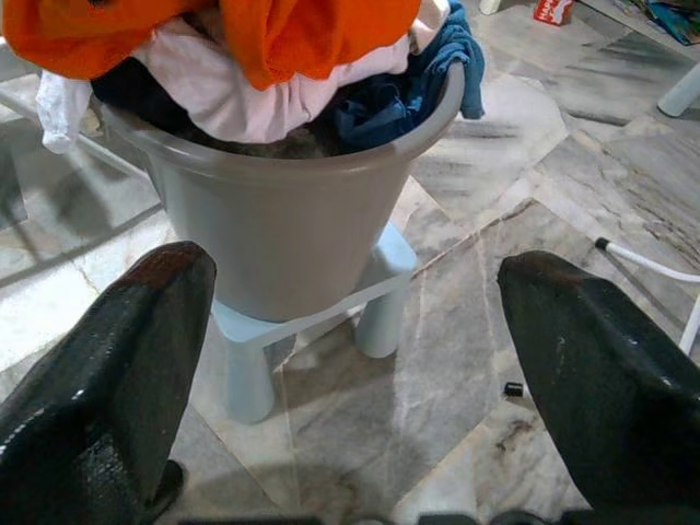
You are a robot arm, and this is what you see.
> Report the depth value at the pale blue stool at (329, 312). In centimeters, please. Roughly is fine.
Around 64 cm
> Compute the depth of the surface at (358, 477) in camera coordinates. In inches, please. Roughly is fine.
Around 30 in
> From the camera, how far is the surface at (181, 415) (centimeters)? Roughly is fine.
Around 9 cm
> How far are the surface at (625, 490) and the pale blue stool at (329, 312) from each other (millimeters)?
Around 583 mm
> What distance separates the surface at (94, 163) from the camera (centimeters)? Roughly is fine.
Around 109 cm
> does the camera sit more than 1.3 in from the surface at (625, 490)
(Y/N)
Y
